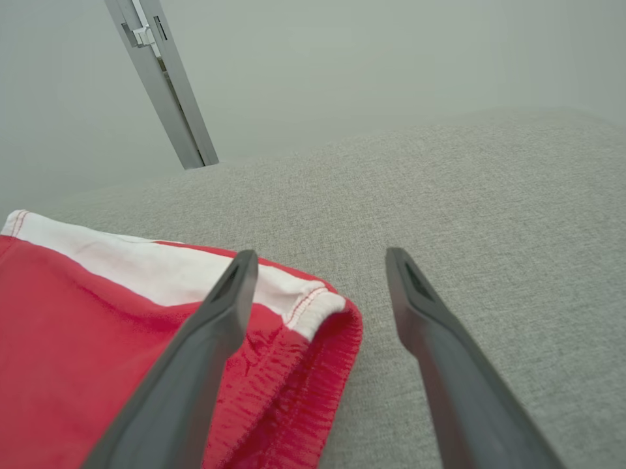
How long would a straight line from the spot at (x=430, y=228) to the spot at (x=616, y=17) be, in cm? That's roughly 69.2 centimetres.
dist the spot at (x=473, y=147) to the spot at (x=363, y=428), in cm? Straight line: 25.1 centimetres.
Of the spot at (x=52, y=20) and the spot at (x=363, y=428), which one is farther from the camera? The spot at (x=52, y=20) is the farther one.
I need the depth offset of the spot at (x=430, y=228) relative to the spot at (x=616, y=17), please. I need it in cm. -33.8 centimetres, approximately.
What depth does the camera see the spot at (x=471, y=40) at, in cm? It's 55.4 centimetres away.
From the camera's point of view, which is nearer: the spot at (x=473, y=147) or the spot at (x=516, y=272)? It's the spot at (x=516, y=272).
